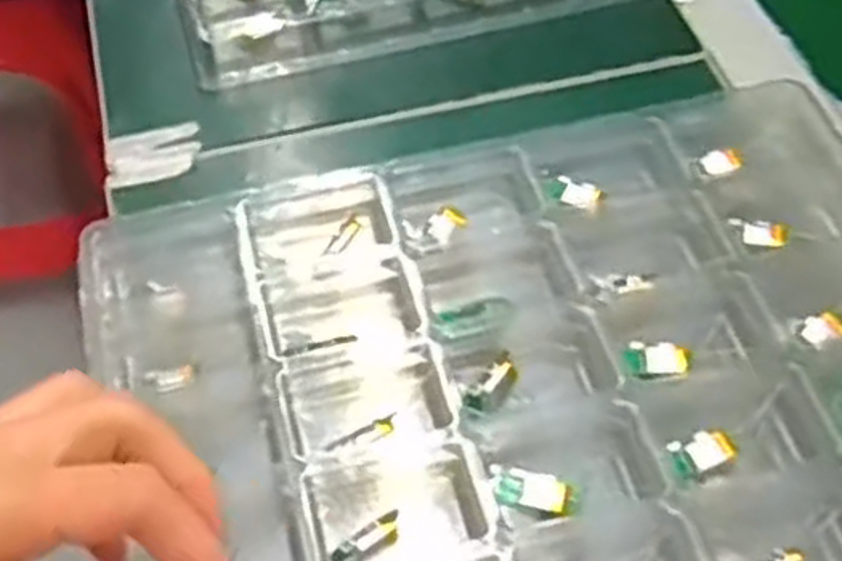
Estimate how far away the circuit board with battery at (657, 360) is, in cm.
37.2
